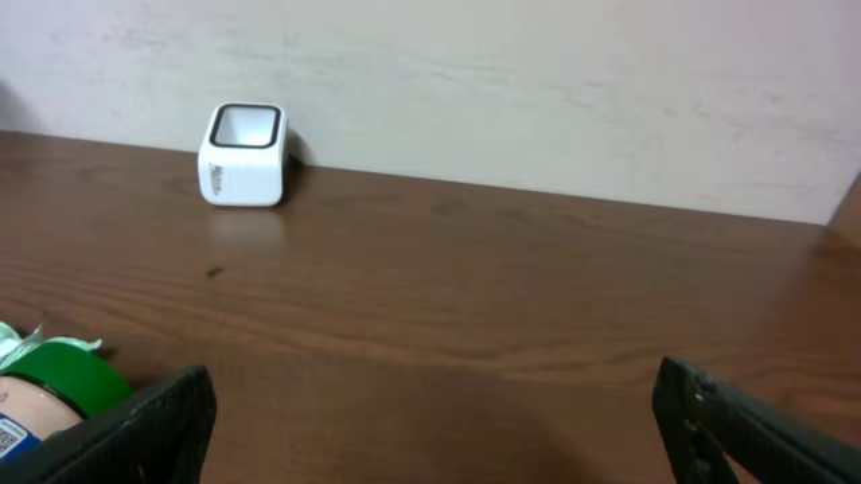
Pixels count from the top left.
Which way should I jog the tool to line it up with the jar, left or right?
Left.
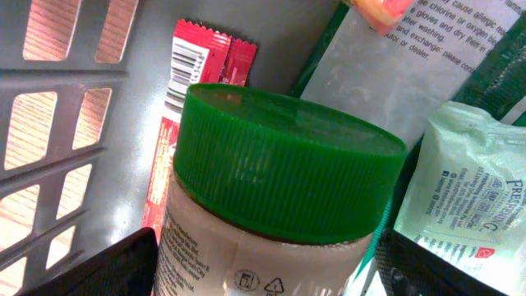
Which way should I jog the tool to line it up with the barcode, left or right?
Left.
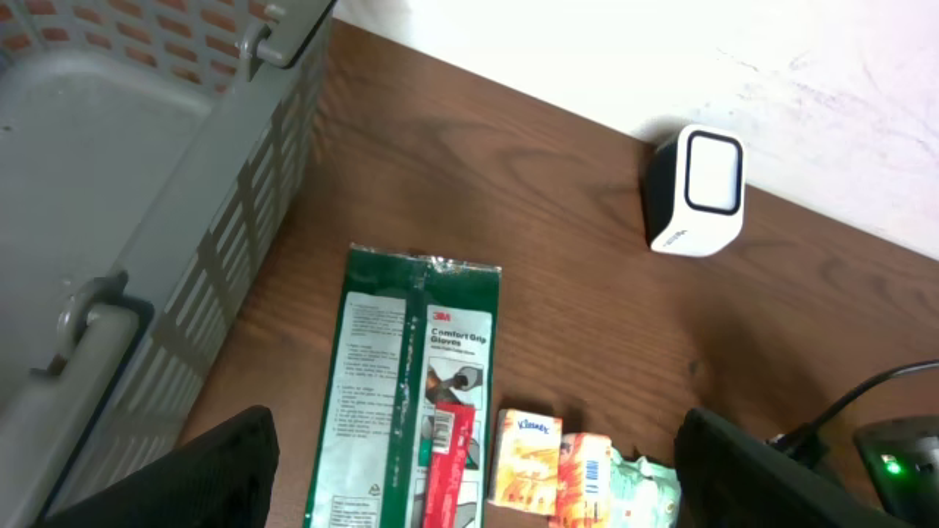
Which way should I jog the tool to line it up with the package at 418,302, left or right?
Left.
